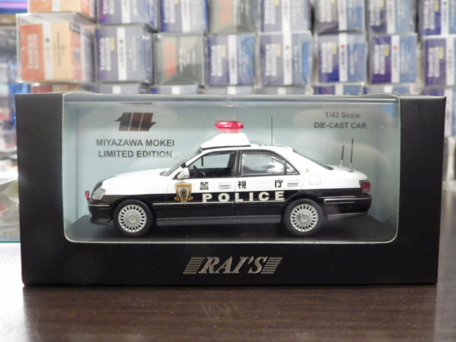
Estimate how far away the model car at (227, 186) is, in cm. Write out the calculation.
Opposite edges: (85, 195), (371, 195)
True size ~ 11.7 cm
Size in the image = 371 - 85 = 286 px
Focal length ~ 540 px
Distance from the camera = focal length * true size / size in the image = 540 * 11.7 / 286 = 22.1 cm
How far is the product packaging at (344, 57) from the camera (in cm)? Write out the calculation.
Opposite edges: (343, 32), (343, 81)
True size ~ 4.5 cm
Size in the image = 81 - 32 = 49 px
Distance from the camera = focal length * true size / size in the image = 540 * 4.5 / 49 = 49.6 cm
